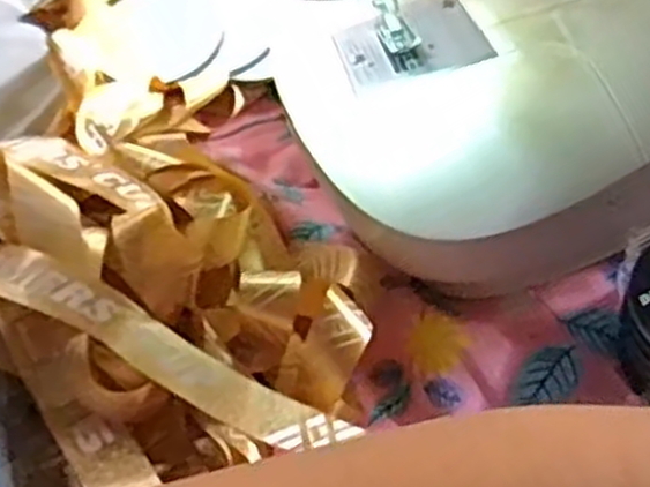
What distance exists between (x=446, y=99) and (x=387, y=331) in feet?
0.373

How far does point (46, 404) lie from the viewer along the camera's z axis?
1.286 ft

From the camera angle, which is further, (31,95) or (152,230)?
(31,95)

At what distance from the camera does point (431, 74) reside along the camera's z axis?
42.5 centimetres

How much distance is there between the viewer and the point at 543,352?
40.5cm

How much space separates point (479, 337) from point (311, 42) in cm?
17.1

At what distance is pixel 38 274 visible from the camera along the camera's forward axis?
0.403 meters

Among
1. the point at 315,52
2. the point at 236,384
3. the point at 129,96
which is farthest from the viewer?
the point at 129,96

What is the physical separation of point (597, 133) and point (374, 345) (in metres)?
0.145

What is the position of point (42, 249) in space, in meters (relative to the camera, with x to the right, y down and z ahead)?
(-0.119, 0.003, 0.411)

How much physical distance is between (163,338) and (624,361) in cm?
20.9

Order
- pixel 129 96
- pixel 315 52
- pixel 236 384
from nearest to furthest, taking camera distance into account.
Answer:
pixel 236 384
pixel 315 52
pixel 129 96

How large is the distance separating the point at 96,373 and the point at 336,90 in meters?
0.165

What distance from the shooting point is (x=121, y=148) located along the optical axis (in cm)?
47.0

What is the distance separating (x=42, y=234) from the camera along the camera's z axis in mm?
415

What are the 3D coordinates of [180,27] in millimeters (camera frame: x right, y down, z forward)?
(-84, -131, 563)

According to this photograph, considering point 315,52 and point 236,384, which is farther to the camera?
point 315,52

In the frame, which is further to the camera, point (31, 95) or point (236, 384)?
point (31, 95)

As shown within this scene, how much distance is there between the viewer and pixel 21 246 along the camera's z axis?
1.359 ft

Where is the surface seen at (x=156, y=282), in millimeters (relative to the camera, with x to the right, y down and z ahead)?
(-70, 17, 399)

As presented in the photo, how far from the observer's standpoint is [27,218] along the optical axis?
16.56 inches

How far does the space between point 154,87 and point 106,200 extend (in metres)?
0.099

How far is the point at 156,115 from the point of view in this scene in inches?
19.90
